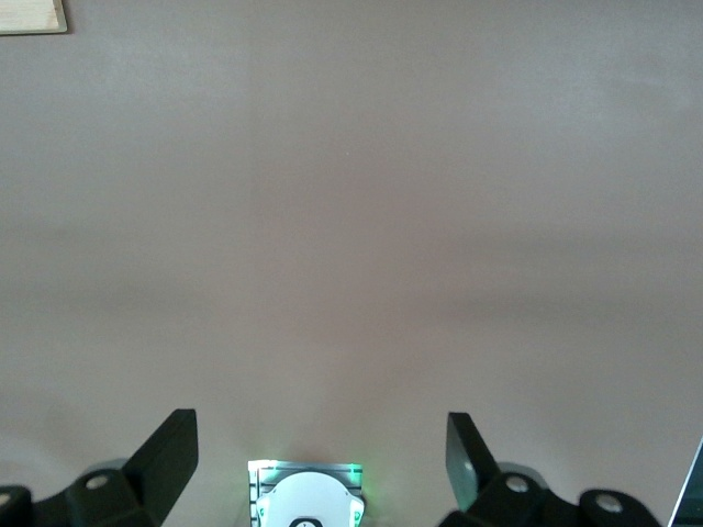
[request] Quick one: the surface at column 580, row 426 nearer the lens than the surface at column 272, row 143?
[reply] Nope.
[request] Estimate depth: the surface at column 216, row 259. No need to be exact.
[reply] 24 in.
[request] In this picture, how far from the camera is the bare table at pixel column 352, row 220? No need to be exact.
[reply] 24 in.
